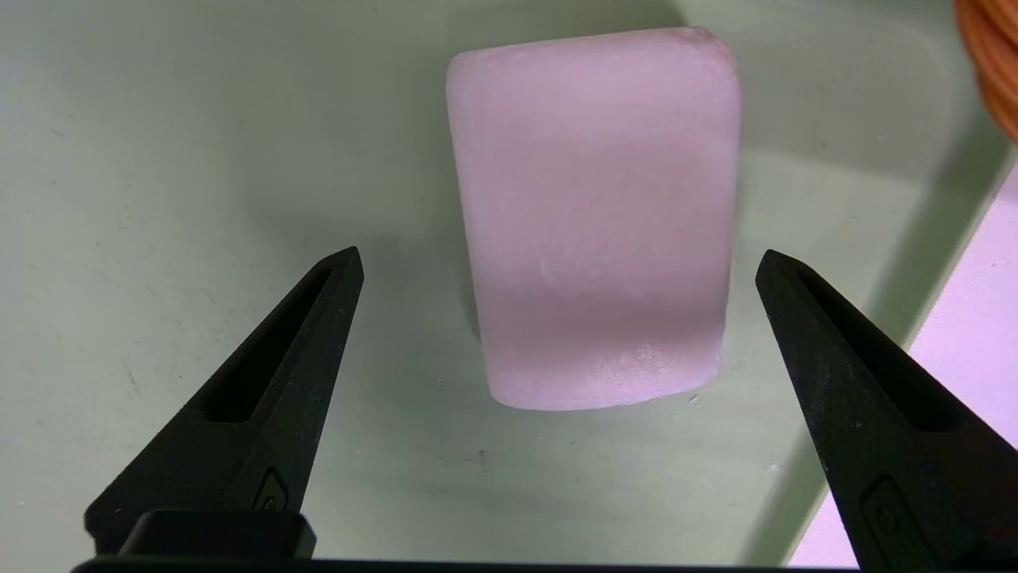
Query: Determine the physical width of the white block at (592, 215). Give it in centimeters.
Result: Around 5.8 centimetres, I'd say.
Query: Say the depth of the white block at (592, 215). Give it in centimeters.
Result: Estimated at 10.9 centimetres.
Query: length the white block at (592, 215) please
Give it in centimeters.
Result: It's 8.5 centimetres long.
